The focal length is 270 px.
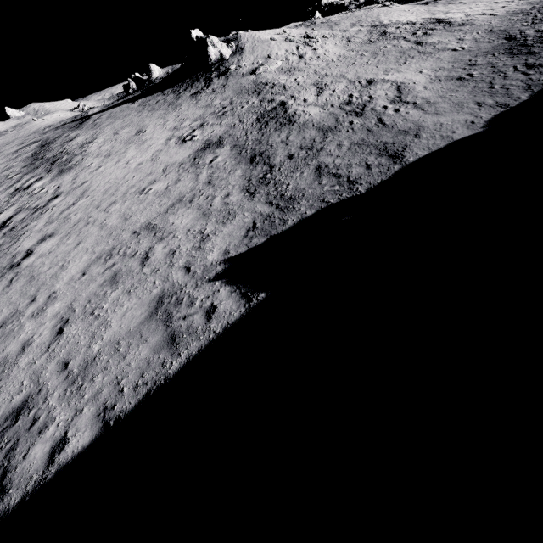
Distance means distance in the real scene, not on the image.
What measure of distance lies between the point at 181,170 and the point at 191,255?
7.59 meters

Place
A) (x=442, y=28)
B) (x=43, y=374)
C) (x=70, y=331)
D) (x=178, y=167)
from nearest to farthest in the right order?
(x=43, y=374)
(x=70, y=331)
(x=178, y=167)
(x=442, y=28)

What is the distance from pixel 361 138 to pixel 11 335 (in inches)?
609

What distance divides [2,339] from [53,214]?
8279 mm

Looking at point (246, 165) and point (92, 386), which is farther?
point (246, 165)

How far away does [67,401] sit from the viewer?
21.0 feet

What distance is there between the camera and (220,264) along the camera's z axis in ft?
28.8

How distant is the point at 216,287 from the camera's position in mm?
7977

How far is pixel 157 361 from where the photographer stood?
21.5 ft

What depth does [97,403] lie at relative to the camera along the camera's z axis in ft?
20.1

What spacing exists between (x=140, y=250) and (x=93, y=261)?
6.31 ft

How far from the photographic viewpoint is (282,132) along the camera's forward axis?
15.5 m

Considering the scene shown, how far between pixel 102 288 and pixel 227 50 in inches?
1243

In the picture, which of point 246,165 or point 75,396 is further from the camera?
point 246,165

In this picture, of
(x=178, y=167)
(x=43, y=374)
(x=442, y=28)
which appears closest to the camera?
(x=43, y=374)

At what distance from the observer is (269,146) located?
1458 cm

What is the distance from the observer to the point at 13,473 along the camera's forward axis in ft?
17.8

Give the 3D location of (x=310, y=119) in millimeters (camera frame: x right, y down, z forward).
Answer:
(2324, -8971, 15992)

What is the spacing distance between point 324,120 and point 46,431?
56.9 feet

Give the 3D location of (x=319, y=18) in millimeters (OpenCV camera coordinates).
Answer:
(7449, -39353, 42188)

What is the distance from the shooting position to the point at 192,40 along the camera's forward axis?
96.5 feet

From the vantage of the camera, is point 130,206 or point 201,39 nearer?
point 130,206

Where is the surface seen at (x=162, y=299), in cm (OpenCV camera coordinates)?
(-330, 86, 821)
